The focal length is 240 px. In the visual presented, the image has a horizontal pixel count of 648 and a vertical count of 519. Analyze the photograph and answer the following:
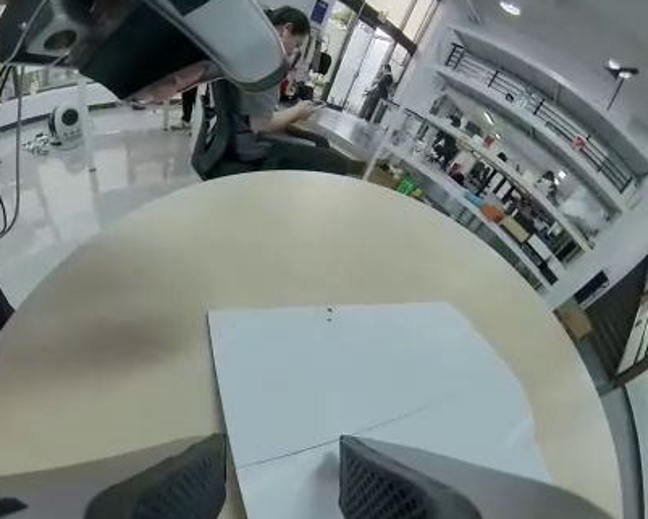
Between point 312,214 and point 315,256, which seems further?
point 312,214

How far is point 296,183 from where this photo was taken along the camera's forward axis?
35.7 cm

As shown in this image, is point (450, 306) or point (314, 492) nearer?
point (314, 492)

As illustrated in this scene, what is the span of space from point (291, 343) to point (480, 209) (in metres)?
2.324

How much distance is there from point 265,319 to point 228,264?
5.9 cm

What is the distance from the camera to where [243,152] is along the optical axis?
0.986 m

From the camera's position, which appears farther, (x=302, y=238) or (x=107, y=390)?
(x=302, y=238)

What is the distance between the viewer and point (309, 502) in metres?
0.083

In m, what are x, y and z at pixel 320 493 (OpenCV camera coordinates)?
(0.003, 0.116, 0.088)

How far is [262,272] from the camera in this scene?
195 mm

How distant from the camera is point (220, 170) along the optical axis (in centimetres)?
99.8

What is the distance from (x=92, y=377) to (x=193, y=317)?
7.1 cm

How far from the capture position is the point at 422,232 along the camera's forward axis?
0.413 meters

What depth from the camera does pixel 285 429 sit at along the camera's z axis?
0.108 meters

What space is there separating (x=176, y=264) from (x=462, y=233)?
0.559 meters

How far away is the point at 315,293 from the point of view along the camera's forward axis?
19.9 cm

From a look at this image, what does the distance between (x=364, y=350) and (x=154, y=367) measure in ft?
0.466

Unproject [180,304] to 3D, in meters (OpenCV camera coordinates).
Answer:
(-0.095, 0.027, 0.143)

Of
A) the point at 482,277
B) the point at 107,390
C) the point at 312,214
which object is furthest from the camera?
the point at 482,277

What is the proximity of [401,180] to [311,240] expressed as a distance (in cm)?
253.1

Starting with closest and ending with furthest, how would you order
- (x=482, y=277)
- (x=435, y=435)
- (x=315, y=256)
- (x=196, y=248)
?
(x=435, y=435)
(x=196, y=248)
(x=315, y=256)
(x=482, y=277)

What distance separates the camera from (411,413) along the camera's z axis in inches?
5.70

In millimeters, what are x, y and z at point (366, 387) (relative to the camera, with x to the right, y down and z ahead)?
(30, 83, 148)
